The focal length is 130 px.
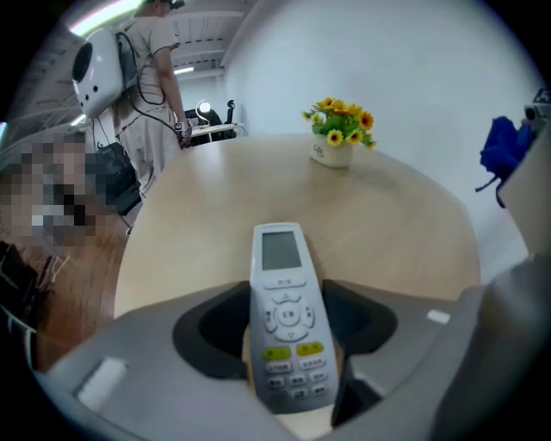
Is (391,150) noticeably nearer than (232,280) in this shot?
No

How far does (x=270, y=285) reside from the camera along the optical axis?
0.302ft

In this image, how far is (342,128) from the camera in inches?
9.59

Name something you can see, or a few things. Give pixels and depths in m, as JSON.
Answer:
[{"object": "white remote control", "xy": [287, 323], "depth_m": 0.071}]

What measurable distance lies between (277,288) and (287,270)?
0.02 m

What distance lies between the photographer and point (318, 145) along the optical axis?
304mm

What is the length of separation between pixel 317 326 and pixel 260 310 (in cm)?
4.0

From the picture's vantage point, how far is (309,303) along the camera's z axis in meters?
0.08

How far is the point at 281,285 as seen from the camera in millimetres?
91

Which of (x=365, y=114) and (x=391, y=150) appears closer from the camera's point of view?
(x=365, y=114)

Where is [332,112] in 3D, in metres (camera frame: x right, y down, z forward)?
(0.124, -0.239, 0.232)

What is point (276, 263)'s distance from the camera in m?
0.10

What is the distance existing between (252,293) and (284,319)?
1.20 inches

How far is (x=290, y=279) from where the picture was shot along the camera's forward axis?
94mm

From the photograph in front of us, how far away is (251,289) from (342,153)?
0.34m

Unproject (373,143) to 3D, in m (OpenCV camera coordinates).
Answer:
(0.234, -0.184, 0.250)

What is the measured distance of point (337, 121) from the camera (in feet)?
0.77

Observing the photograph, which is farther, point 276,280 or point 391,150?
point 391,150
